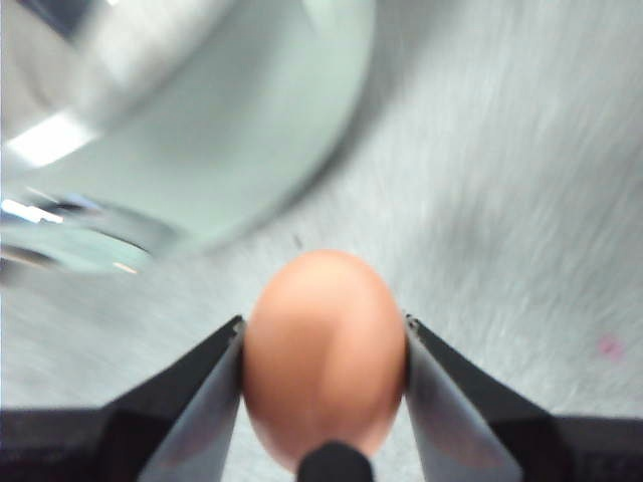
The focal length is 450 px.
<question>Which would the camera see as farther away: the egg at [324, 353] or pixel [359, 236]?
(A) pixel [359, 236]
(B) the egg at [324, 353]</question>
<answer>A</answer>
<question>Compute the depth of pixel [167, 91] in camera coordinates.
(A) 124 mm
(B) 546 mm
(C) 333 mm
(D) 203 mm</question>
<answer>A</answer>
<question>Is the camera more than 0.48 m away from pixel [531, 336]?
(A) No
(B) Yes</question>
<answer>A</answer>
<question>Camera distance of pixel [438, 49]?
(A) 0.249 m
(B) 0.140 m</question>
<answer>A</answer>
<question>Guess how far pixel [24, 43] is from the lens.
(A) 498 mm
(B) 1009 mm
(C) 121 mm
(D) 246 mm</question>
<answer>D</answer>
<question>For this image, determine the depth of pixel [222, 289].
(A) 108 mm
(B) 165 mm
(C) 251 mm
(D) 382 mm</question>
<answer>C</answer>
